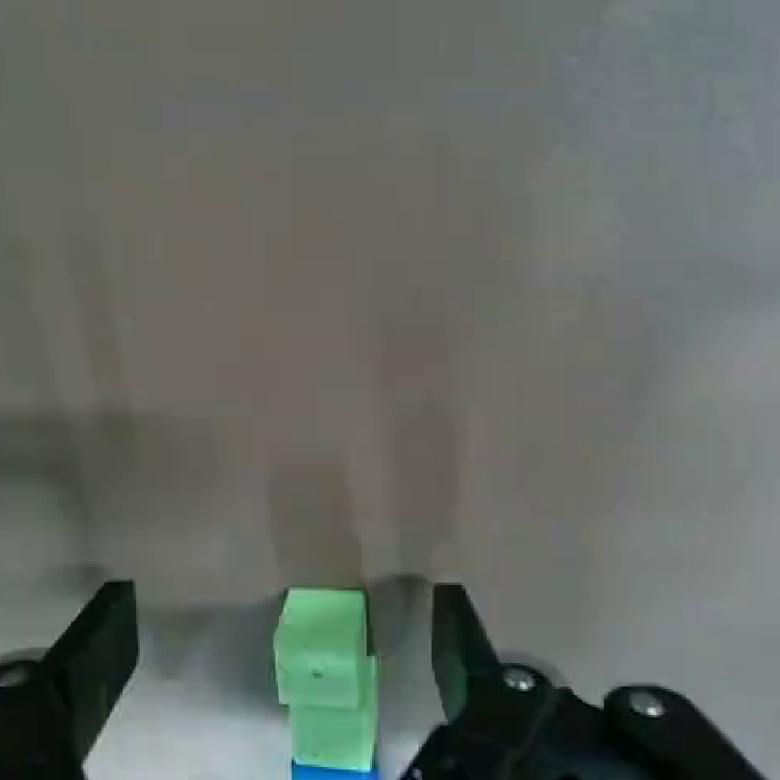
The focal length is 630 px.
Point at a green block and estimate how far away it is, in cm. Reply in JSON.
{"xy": [320, 634], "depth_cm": 14.8}
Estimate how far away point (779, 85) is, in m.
0.11
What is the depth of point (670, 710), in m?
0.09
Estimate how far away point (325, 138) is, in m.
0.13
